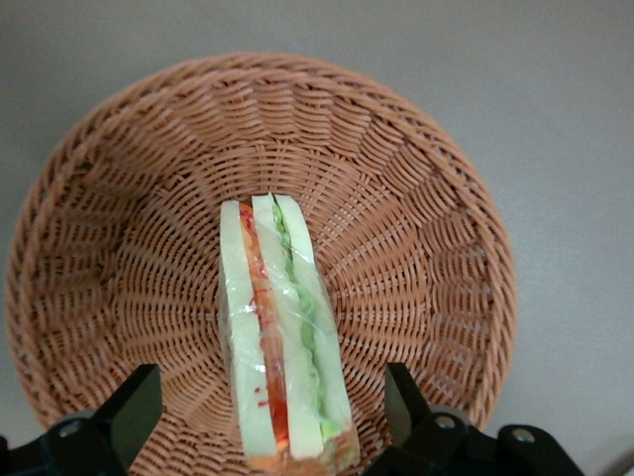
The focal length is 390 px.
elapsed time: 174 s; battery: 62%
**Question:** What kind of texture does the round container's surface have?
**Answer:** A woven wicker texture

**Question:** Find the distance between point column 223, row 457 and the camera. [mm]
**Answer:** 266 mm, roughly.

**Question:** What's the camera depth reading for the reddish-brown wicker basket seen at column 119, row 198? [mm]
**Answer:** I'd say 243 mm.

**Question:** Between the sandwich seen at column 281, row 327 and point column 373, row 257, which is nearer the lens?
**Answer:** That's the sandwich seen at column 281, row 327.

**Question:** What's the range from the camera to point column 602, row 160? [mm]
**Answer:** Around 257 mm.

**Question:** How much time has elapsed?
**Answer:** 174 s

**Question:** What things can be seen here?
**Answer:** A wrapped sandwich, a wicker basket, black gripper fingers, a grey surface

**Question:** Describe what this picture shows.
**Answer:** A sandwich in clear wrapping lies in a round brown wicker basket on a grey surface, with two black gripper fingers at the bottom edge.

